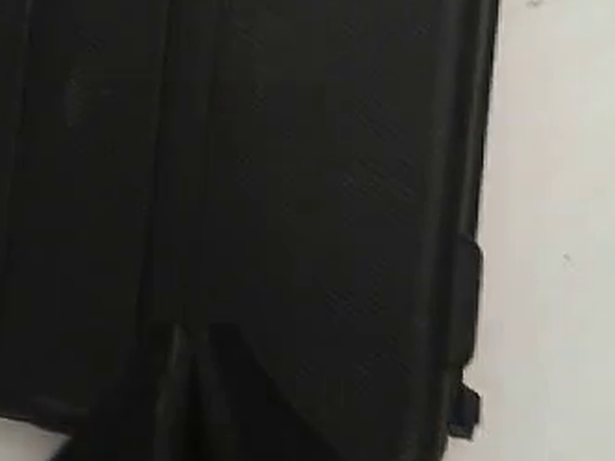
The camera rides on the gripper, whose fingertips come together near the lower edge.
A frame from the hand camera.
In gripper-forward terms, how far away is the case at (143,63) from the tips?
A) 0.05 metres
B) 0.08 metres
C) 0.13 metres
C
Which way and how far, horizontally and vertically, to line the fingers up with the case at (143,63)?
A) left by 0.01 metres, then up by 0.02 metres
B) left by 0.01 metres, then down by 0.02 metres
A
